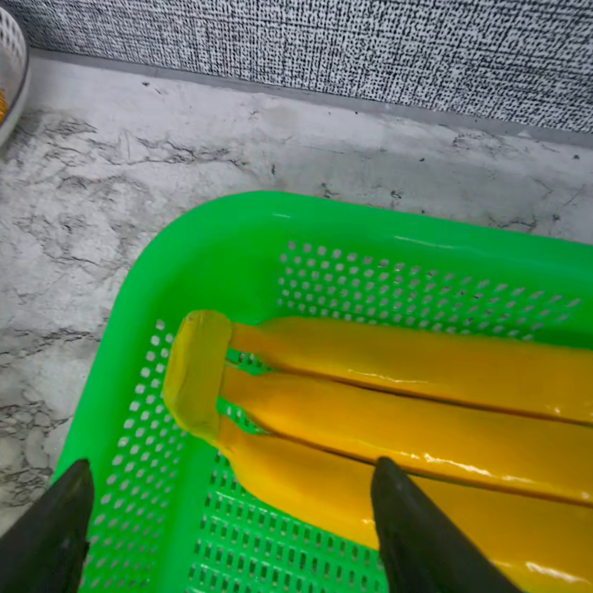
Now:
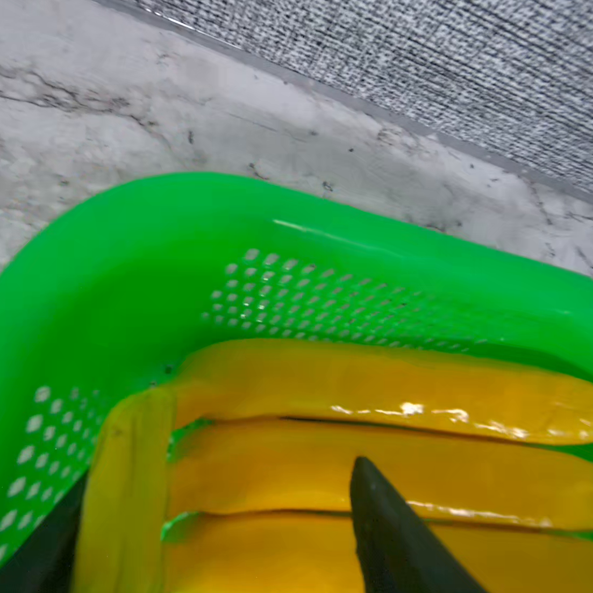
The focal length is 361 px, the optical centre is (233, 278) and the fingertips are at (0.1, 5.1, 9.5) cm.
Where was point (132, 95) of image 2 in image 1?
[231, 145]
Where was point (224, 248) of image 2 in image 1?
[272, 241]
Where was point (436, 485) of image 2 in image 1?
[469, 449]
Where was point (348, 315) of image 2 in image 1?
[392, 298]
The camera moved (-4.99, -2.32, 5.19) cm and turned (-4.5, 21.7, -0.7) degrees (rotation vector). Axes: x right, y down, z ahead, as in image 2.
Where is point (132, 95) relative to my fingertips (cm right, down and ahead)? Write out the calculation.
Match in image 1: (231, 145)
Lens distortion: small
Without the rotation = (231, 145) rotated by (4.5, -21.7, 0.7) degrees = (86, 98)
Disparity in x = 86 - 132 = -46 px
Pixels from centre = 86 - 233 = -147 px
Depth = (focal length · move right - pixels from centre · move ahead) / disparity = (361 · (-4.99) - (-147) · 5.19) / (-46) = (-1801.39 - (-762.93)) / (-46) = -1038.46 / (-46) = 22.6 cm
Right of the camera ≈ -6.3 cm
Down from the camera ≈ -10.7 cm
Offset = (right, down, depth) - fingertips = (-6.3, -10.7, 22.6) - (0.1, 5.1, 9.5) = (-6.4, -15.8, 13.1) cm
If I closed now, would that point be between the fingertips? no
